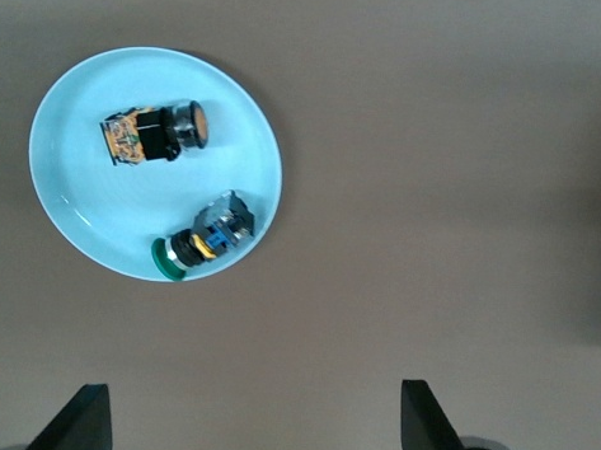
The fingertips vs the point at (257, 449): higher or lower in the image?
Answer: Higher.
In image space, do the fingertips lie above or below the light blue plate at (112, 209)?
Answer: Below.
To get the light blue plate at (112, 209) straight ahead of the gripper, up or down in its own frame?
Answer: Up.
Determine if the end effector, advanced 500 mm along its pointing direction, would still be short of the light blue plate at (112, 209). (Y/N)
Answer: N.
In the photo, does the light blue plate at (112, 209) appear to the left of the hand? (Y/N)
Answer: Y.
